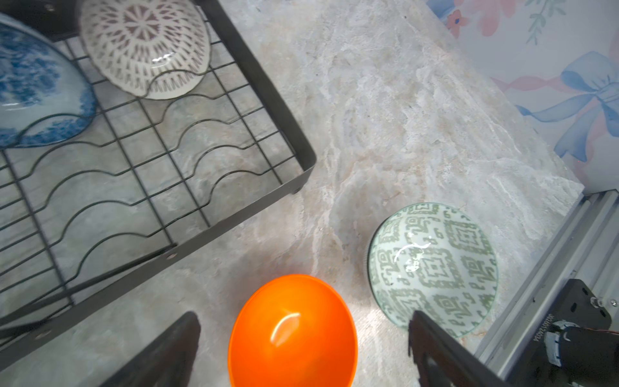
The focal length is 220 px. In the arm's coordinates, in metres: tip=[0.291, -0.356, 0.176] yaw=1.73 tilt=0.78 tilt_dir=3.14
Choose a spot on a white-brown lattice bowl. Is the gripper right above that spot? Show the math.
White-brown lattice bowl: pixel (142, 38)
Going straight down, the gripper lands at: (281, 294)
Error right in the image ≈ -0.165 m
Error up in the image ≈ 0.255 m
Image right, in the arm's axes = (cos(yaw), sin(yaw)) = (cos(1.73), sin(1.73)) = (-0.159, 0.987)
Image up, in the arm's axes = (-sin(yaw), cos(yaw)) = (-0.987, -0.159)
Move = error right * image right + error up * image up = -0.165 * (-0.159, 0.987) + 0.255 * (-0.987, -0.159) = (-0.225, -0.203) m
Target = tip + move = (0.291, -0.356) + (-0.225, -0.203) = (0.066, -0.559) m
Distance to move = sqrt((-0.225)^2 + (-0.203)^2) = 0.303 m
Lined up (within 0.02 m)? 0.303 >= 0.02, so no
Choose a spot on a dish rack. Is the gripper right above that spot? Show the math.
Dish rack: pixel (114, 200)
Going straight down, the gripper lands at: (281, 294)
Error right in the image ≈ -0.182 m
Error up in the image ≈ 0.089 m
Image right, in the arm's axes = (cos(yaw), sin(yaw)) = (cos(1.73), sin(1.73)) = (-0.159, 0.987)
Image up, in the arm's axes = (-sin(yaw), cos(yaw)) = (-0.987, -0.159)
Move = error right * image right + error up * image up = -0.182 * (-0.159, 0.987) + 0.089 * (-0.987, -0.159) = (-0.059, -0.194) m
Target = tip + move = (0.291, -0.356) + (-0.059, -0.194) = (0.232, -0.550) m
Distance to move = sqrt((-0.059)^2 + (-0.194)^2) = 0.203 m
Lined up (within 0.02 m)? 0.203 >= 0.02, so no
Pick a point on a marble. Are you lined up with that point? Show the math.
Marble: pixel (416, 133)
Going straight down, the gripper lands at: (281, 294)
Error right in the image ≈ 0.207 m
Error up in the image ≈ 0.211 m
Image right, in the arm's axes = (cos(yaw), sin(yaw)) = (cos(1.73), sin(1.73)) = (-0.159, 0.987)
Image up, in the arm's axes = (-sin(yaw), cos(yaw)) = (-0.987, -0.159)
Move = error right * image right + error up * image up = 0.207 * (-0.159, 0.987) + 0.211 * (-0.987, -0.159) = (-0.241, 0.171) m
Target = tip + move = (0.291, -0.356) + (-0.241, 0.171) = (0.050, -0.185) m
Distance to move = sqrt((-0.241)^2 + 0.171^2) = 0.296 m
Lined up (within 0.02 m)? 0.296 >= 0.02, so no
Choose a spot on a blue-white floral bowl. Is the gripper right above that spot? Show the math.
Blue-white floral bowl: pixel (48, 105)
Going straight down, the gripper lands at: (281, 294)
Error right in the image ≈ -0.248 m
Error up in the image ≈ 0.176 m
Image right, in the arm's axes = (cos(yaw), sin(yaw)) = (cos(1.73), sin(1.73)) = (-0.159, 0.987)
Image up, in the arm's axes = (-sin(yaw), cos(yaw)) = (-0.987, -0.159)
Move = error right * image right + error up * image up = -0.248 * (-0.159, 0.987) + 0.176 * (-0.987, -0.159) = (-0.134, -0.273) m
Target = tip + move = (0.291, -0.356) + (-0.134, -0.273) = (0.157, -0.629) m
Distance to move = sqrt((-0.134)^2 + (-0.273)^2) = 0.304 m
Lined up (within 0.02 m)? 0.304 >= 0.02, so no
